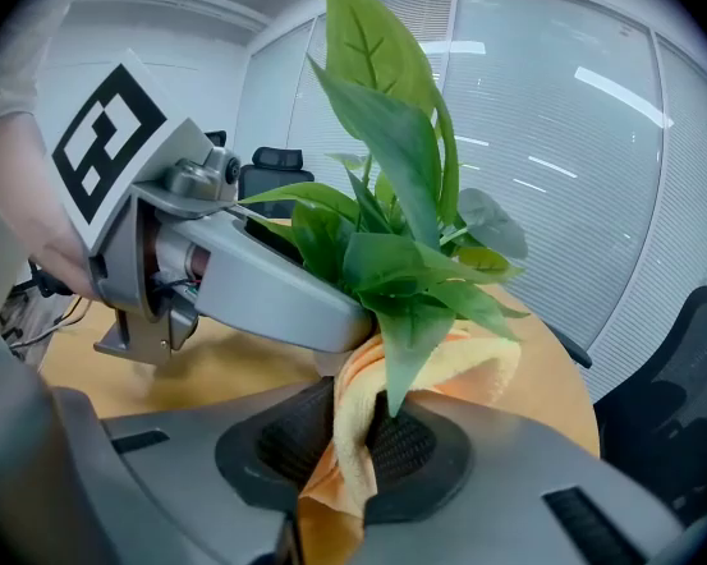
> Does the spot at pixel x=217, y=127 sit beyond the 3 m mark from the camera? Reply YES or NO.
NO
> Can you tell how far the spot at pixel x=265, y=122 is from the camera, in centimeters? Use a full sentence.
From where the picture was taken, the spot at pixel x=265, y=122 is about 135.5 cm away.
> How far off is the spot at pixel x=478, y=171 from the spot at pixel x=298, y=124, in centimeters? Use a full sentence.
A string stretched from the spot at pixel x=298, y=124 to the spot at pixel x=478, y=171 would measure 125.6 cm.
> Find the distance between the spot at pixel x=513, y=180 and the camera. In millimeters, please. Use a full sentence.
In camera coordinates, the spot at pixel x=513, y=180 has a depth of 631 mm.
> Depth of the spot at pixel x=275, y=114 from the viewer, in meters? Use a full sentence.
The distance between the lens and the spot at pixel x=275, y=114 is 1.260 m.
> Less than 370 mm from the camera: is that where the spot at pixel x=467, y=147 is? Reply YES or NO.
NO
